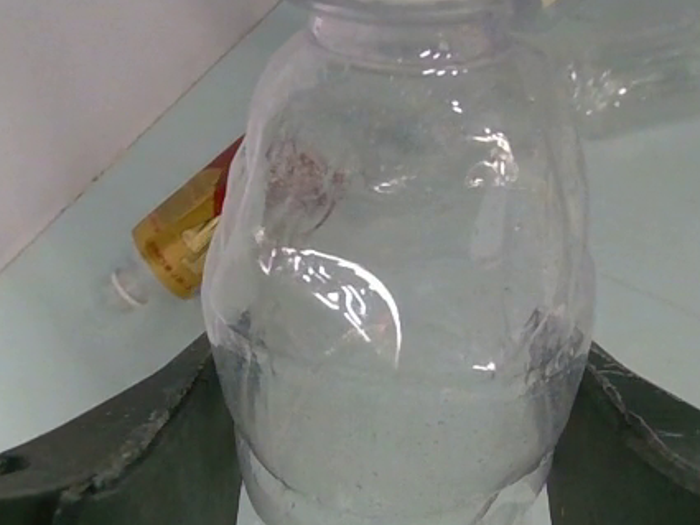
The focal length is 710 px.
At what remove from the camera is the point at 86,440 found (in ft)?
0.300

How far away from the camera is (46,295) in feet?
2.014

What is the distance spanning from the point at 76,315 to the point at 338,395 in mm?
539

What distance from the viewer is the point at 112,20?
65.0 centimetres

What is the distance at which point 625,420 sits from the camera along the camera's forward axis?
88 mm

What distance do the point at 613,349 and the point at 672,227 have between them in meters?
0.085

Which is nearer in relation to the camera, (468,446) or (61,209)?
(468,446)

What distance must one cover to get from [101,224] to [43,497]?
601 mm

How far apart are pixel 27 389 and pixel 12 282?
0.422ft

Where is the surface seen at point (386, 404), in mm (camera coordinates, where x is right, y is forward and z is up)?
(5, 89, -18)

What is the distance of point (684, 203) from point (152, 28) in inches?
19.84

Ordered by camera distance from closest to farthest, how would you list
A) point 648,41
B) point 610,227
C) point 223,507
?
point 223,507 → point 610,227 → point 648,41

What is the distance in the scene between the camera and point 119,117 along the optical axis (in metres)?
0.690

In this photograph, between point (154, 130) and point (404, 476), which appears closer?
point (404, 476)

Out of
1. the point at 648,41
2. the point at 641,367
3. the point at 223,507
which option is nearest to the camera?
the point at 223,507

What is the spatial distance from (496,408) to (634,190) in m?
0.376

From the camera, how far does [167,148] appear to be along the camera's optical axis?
66.2cm

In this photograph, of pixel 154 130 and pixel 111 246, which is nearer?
pixel 111 246

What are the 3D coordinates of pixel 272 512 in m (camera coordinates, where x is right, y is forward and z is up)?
(-0.011, 0.109, -0.038)

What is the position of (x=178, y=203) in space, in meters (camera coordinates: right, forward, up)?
(-0.117, 0.500, 0.041)

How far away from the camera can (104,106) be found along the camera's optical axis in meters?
0.677

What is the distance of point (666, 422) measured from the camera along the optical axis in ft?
0.283

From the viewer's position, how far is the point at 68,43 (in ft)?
2.081
